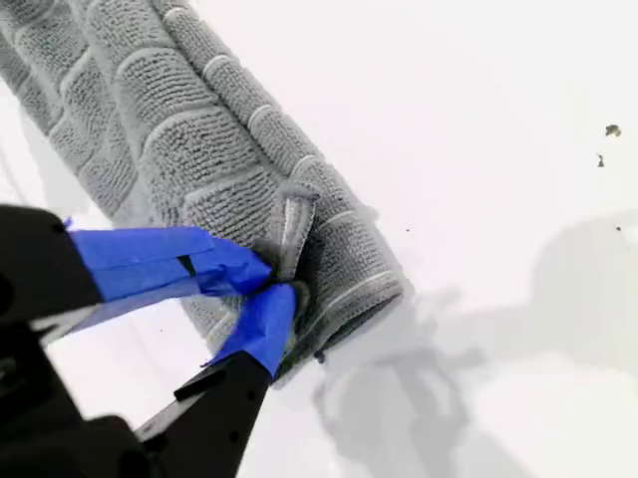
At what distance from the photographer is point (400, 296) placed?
167mm

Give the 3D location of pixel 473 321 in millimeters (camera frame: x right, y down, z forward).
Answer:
(52, 29, 156)

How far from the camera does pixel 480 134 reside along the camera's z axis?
0.139 metres

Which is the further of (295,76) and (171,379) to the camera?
(171,379)

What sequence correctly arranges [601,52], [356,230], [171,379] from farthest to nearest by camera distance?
[171,379]
[356,230]
[601,52]

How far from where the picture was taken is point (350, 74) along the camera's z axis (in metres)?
0.153

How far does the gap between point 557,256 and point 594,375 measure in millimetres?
41

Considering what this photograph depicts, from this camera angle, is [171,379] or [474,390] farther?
[171,379]

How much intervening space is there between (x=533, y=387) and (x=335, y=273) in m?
0.077

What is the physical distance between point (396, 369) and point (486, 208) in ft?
0.240

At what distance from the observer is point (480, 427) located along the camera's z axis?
16.6cm

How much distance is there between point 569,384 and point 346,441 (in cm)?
9.6

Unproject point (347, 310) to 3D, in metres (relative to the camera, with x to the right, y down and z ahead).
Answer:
(0.008, 0.024, 0.153)

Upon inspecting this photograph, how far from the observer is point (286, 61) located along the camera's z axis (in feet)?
0.535

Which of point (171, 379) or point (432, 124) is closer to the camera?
point (432, 124)

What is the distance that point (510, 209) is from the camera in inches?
5.53

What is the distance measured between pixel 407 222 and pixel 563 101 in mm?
59

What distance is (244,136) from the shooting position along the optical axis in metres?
0.161

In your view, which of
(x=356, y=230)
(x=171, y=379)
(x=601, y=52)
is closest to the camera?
(x=601, y=52)

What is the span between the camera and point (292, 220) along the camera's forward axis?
141 mm

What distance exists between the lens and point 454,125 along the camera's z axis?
14.2 centimetres

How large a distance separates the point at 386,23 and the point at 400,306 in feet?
0.319

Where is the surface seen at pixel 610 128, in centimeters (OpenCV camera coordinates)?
(7.8, -3.0, 12.3)
